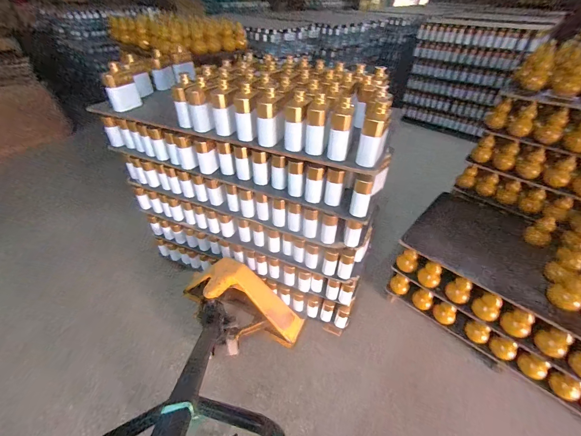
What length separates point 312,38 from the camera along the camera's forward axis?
226.3 centimetres

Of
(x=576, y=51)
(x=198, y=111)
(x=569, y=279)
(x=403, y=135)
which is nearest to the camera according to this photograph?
(x=198, y=111)

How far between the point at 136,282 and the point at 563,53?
240.7 cm

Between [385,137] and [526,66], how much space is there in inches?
42.17

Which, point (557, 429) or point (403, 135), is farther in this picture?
point (403, 135)

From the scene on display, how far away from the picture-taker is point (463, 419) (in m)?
1.222

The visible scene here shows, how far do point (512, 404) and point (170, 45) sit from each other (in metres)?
2.458

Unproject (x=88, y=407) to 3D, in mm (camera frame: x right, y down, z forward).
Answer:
(-874, 820, 1169)

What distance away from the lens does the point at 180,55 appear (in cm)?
132.4

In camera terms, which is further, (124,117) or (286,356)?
(286,356)

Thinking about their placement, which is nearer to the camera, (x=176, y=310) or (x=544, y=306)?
(x=544, y=306)

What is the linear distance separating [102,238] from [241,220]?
2.787 feet

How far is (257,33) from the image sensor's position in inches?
79.90

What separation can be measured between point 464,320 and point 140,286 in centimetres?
165.6

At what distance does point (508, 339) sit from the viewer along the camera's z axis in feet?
3.781

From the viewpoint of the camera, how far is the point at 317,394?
1.166 m

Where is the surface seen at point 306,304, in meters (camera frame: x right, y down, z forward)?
(0.075, 0.411, 1.281)

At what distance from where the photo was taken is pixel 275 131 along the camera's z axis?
0.827m

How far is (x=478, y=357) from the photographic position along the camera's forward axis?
124.5 cm

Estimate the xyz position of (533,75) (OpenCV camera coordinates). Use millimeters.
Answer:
(1122, -656, 1245)

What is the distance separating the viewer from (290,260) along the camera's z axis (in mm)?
1186

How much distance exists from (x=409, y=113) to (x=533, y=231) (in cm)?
92.4

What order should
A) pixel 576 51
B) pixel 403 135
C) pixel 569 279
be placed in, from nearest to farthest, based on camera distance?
pixel 569 279
pixel 576 51
pixel 403 135
